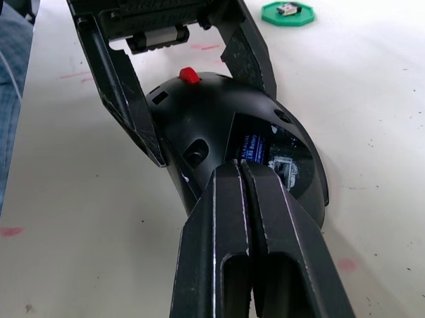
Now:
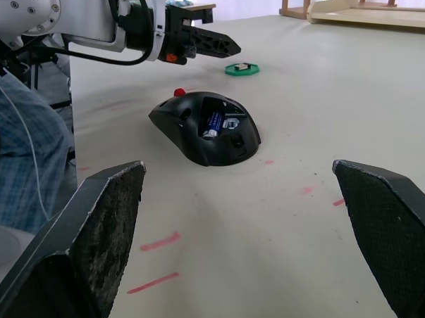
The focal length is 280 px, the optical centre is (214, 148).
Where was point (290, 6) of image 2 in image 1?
out of view
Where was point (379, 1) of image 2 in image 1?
out of view
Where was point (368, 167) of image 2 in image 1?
on the gripper
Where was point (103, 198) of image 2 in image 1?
on the gripper
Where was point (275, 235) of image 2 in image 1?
out of view
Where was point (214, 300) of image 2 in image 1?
out of view
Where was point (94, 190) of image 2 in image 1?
on the gripper
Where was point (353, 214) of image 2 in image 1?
on the gripper
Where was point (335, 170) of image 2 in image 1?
on the gripper
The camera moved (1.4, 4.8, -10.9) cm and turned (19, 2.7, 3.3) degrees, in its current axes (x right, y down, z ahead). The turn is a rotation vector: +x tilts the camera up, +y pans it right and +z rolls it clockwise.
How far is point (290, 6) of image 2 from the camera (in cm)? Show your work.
Same point in image 1: out of view, so can't triangulate
Depth ≈ 89.1 cm
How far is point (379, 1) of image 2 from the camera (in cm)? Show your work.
Same point in image 1: out of view, so can't triangulate
Depth ≈ 80.0 cm
